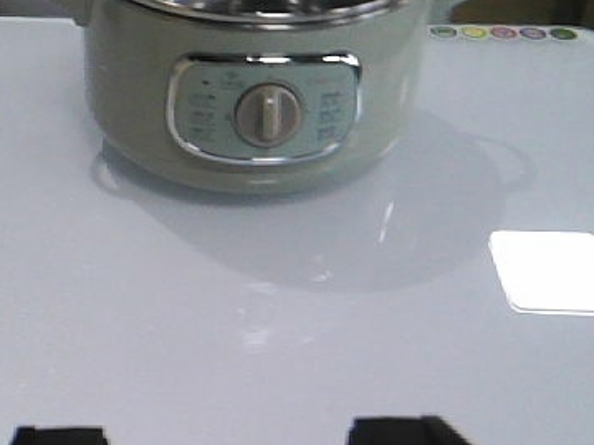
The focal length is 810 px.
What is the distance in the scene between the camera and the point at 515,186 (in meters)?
0.617

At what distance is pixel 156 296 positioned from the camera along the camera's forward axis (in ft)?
1.609

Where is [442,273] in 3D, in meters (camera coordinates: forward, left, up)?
(0.533, -0.092, -0.033)

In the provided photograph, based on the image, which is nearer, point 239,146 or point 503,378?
point 503,378

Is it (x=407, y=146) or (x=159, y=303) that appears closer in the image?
(x=159, y=303)

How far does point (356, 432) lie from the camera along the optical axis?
4.46 inches

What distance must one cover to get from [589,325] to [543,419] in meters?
0.087

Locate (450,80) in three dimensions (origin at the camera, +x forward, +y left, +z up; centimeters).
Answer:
(73.7, -13.2, 12.3)

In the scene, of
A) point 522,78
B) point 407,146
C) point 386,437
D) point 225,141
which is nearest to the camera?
point 386,437

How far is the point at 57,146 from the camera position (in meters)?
0.610

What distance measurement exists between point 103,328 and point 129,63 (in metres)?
0.168

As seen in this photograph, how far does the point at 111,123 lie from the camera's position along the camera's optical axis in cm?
55.2

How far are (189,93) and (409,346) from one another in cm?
20.0

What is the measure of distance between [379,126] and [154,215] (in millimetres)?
163

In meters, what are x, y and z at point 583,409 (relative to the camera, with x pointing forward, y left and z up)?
(0.454, -0.152, -0.100)

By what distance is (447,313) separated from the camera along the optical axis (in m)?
0.504

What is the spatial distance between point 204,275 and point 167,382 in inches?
3.60

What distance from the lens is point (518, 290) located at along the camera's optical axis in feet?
1.727

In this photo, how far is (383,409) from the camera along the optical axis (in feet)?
1.440

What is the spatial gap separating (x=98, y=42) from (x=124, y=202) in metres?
0.109

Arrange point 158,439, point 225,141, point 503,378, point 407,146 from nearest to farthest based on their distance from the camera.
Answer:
point 158,439 → point 503,378 → point 225,141 → point 407,146

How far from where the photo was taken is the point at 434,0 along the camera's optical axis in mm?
573

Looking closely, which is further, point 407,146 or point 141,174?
point 407,146
